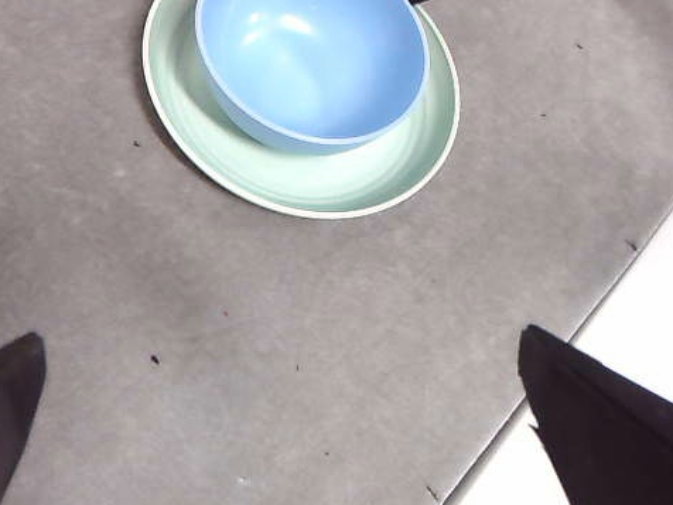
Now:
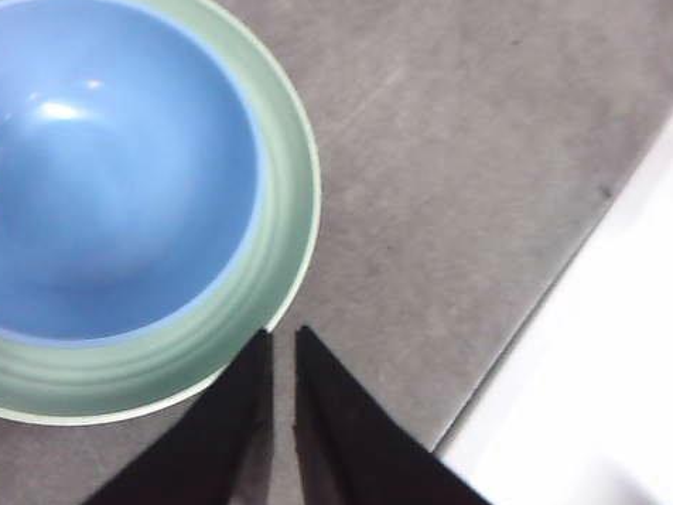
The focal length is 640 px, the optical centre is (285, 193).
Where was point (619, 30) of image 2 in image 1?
[640, 106]
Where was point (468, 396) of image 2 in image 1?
[506, 415]
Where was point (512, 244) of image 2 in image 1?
[545, 284]
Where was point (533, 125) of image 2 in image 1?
[562, 183]
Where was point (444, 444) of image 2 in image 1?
[484, 456]
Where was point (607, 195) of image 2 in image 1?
[632, 248]
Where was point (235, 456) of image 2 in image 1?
on the gripper
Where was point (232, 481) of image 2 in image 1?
on the gripper
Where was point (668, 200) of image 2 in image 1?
out of view
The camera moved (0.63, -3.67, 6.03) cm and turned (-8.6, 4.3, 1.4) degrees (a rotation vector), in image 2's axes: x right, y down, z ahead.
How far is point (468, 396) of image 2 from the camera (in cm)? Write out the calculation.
Same point in image 1: (506, 415)
Lens distortion: small
Corrected for the turn = (506, 415) rotated by (8.6, -4.3, -1.4) degrees = (450, 304)
Parallax in y = 304 − 396 = -92 px
Pixels from centre = 304 − 193 = 111 px
Depth = (focal length × move down − pixels from centre × move ahead) / parallax = (640 × (-3.67) − 111 × 6.03) / (-92) = (-2348.8 − 669.33) / (-92) = -3018.13 / (-92) = 32.8 cm
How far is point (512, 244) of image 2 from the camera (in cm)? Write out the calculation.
Same point in image 1: (545, 284)
Lens distortion: small
Corrected for the turn = (545, 284) rotated by (8.6, -4.3, -1.4) degrees = (489, 181)
Parallax in y = 181 − 244 = -63 px
Pixels from centre = 181 − 193 = -12 px
Depth = (focal length × move down − pixels from centre × move ahead) / parallax = (640 × (-3.67) − (-12) × 6.03) / (-63) = (-2348.8 − (-72.36)) / (-63) = -2276.44 / (-63) = 36.1 cm
